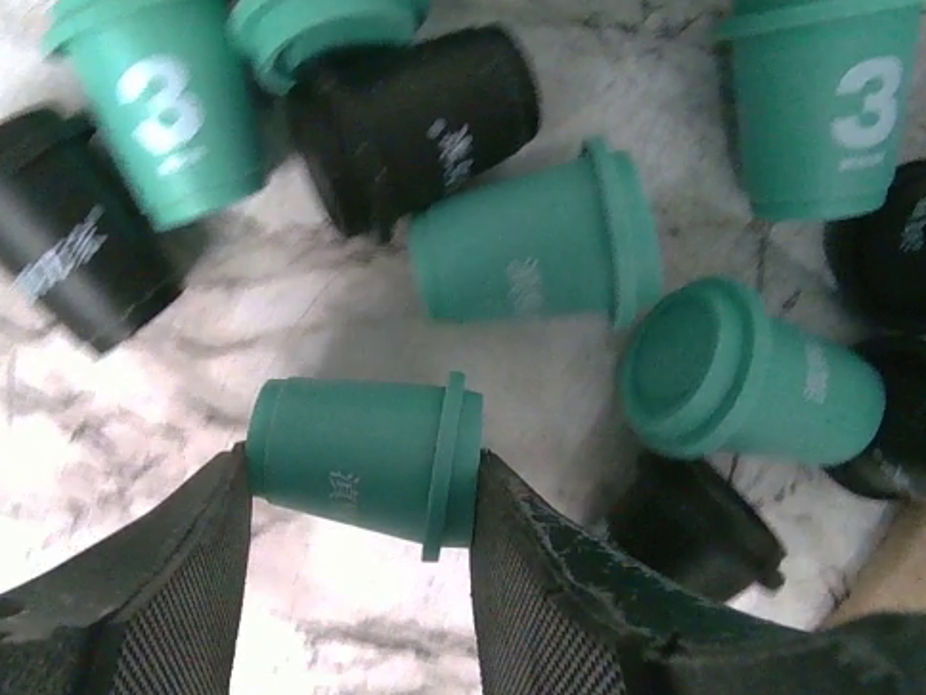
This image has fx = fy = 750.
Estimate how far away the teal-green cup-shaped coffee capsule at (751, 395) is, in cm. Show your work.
Real span ≈ 3.1 cm
Opposite edges: (749, 452), (757, 293)
Span in pixels = sqrt((757 - 749)^2 + (452 - 293)^2) = 159 px
Depth = focal length * real span / span in pixels = 750 * 3.1 / 159 = 14.6 cm
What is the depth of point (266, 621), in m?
0.180
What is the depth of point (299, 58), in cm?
13.5
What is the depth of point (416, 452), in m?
0.132
